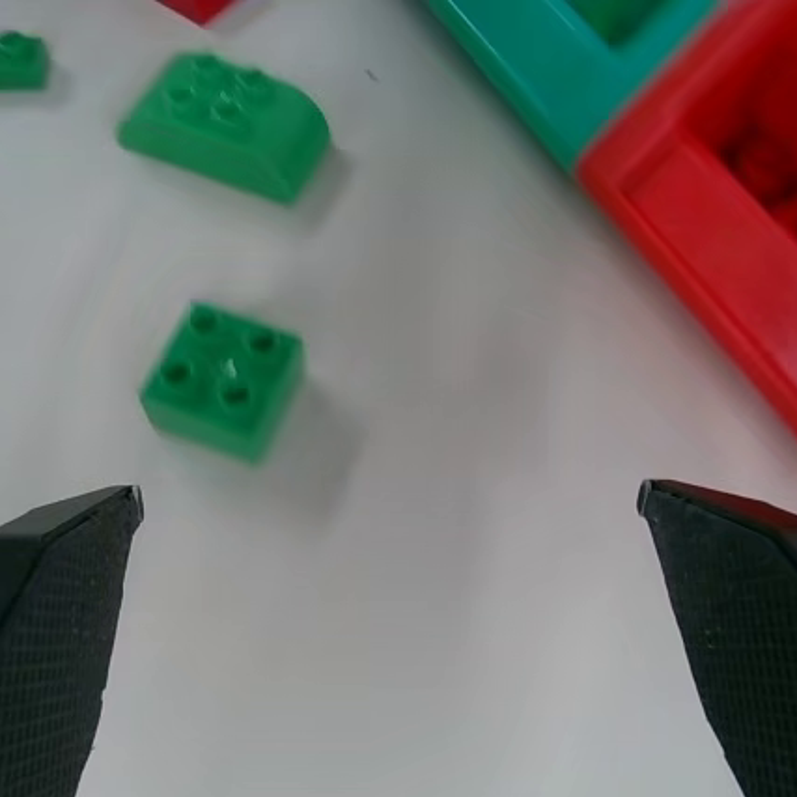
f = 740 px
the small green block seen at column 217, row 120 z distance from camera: 8.7 in
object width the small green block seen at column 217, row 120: 1.3 in
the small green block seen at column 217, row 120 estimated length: 2.3 in
